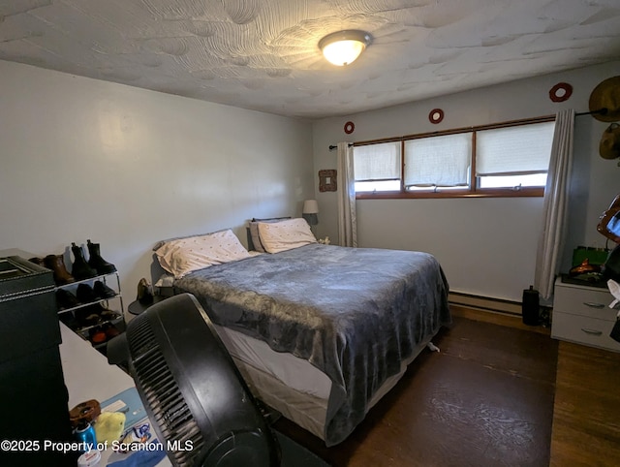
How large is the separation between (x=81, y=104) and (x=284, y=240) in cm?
218

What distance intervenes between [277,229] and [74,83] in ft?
7.19

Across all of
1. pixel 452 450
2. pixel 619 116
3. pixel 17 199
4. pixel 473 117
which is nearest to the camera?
pixel 452 450

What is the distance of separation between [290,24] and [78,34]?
120 cm

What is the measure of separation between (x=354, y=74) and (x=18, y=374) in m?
2.73

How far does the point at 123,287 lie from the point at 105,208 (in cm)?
69

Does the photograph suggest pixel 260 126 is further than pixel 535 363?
Yes

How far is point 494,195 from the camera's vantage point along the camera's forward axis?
3166 millimetres

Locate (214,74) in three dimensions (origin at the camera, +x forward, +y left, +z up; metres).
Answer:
(2.41, 0.76, 1.28)

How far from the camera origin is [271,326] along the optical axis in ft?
5.87

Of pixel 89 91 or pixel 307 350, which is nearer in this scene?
pixel 307 350

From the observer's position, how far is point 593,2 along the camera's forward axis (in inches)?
63.2

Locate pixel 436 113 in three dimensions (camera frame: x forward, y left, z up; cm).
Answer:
(342, -143, 136)

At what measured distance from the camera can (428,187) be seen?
362 centimetres

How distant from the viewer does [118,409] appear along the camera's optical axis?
2.99 ft

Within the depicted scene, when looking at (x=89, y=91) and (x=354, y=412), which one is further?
(x=89, y=91)

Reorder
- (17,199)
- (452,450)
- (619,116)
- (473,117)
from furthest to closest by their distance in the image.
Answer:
(473,117) > (619,116) > (17,199) > (452,450)

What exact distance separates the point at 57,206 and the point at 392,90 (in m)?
3.10

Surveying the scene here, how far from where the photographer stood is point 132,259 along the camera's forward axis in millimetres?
2693

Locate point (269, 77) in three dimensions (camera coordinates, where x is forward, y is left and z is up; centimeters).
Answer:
(255, 34, 132)

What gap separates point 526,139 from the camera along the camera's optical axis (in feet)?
9.75

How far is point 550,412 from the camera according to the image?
5.89ft

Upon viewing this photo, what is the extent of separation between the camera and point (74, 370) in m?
1.14
